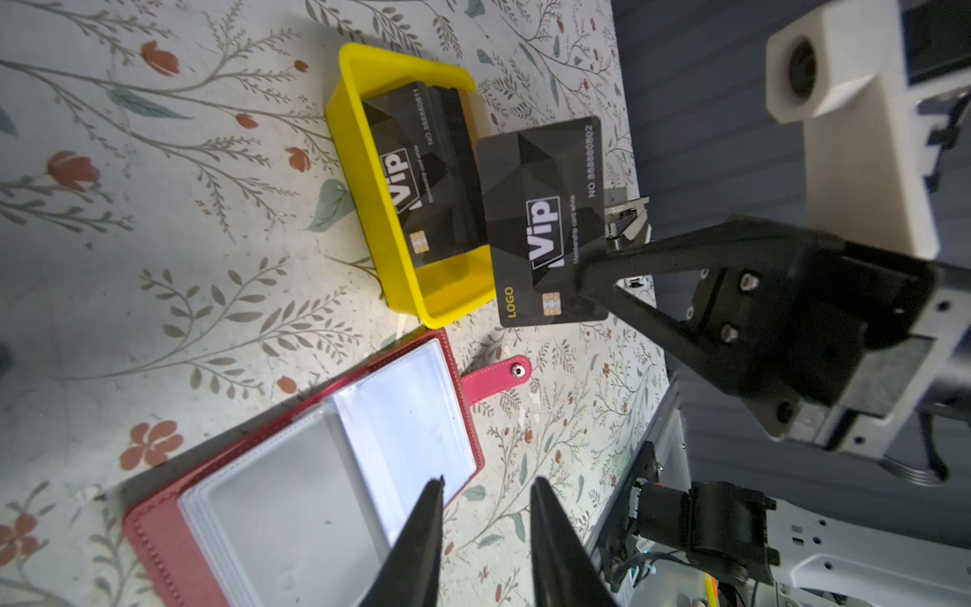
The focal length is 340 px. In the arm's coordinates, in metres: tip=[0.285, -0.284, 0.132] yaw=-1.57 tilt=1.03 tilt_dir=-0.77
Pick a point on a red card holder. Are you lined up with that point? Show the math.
Red card holder: at (157, 529)
Going straight down, the gripper lands at: (321, 447)
Error right in the image ≈ -0.054 m
Error up in the image ≈ -0.019 m
Image right, in the arm's axes = (cos(yaw), sin(yaw)) = (cos(-1.57), sin(-1.57)) = (0.001, -1.000)
Image up, in the arm's axes = (-sin(yaw), cos(yaw)) = (1.000, 0.001)
Move = error right * image right + error up * image up = -0.054 * (0.001, -1.000) + (-0.019) * (1.000, 0.001) = (-0.019, 0.054) m
Target = tip + move = (0.285, -0.284) + (-0.019, 0.054) = (0.266, -0.230) m
Length of the move = sqrt((-0.019)^2 + 0.054^2) = 0.057 m
Lined up (within 0.02 m)? 0.057 >= 0.02, so no
